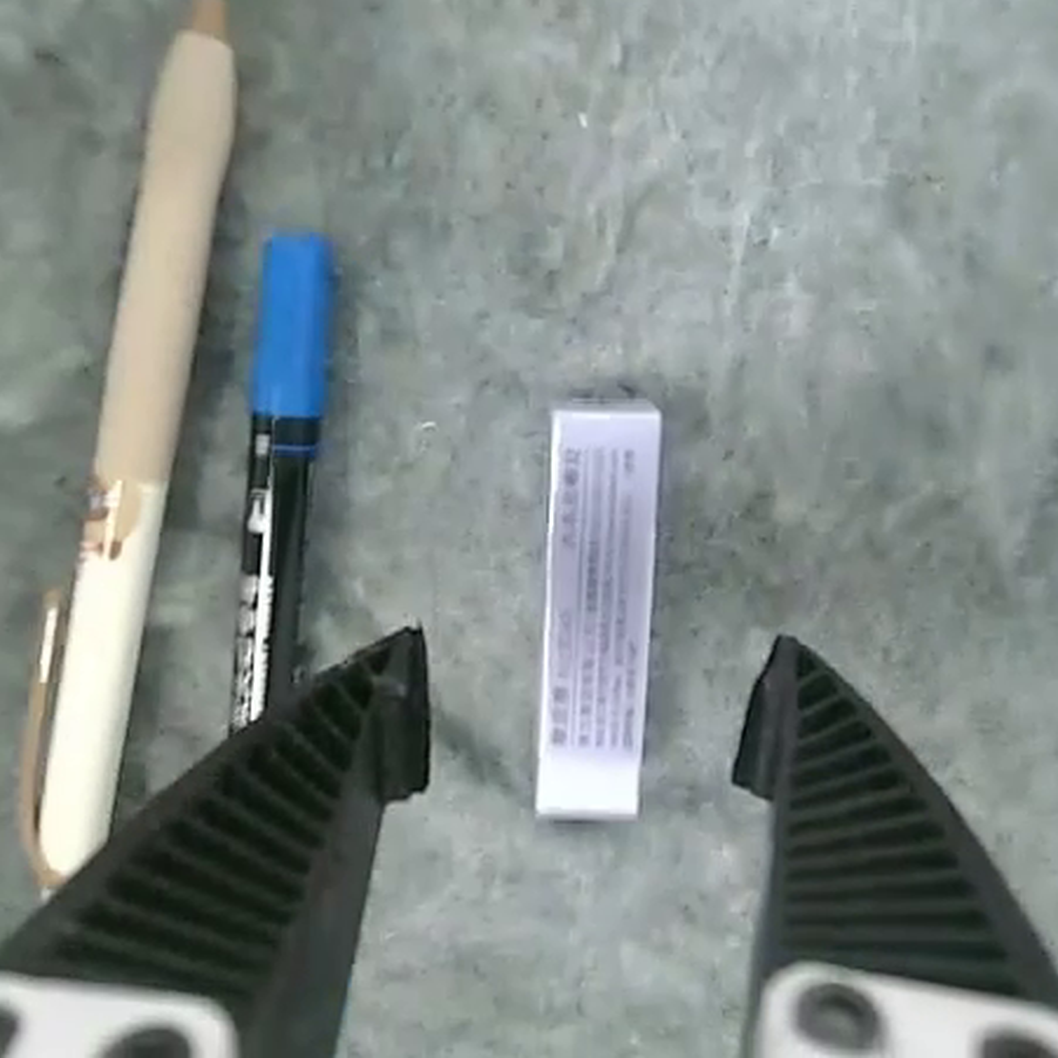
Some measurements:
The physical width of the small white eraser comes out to 1.5 centimetres.
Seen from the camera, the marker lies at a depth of 15.5 centimetres.
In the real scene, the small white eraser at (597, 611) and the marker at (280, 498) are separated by 4.9 centimetres, point to point.
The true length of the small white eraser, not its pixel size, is 6.2 centimetres.
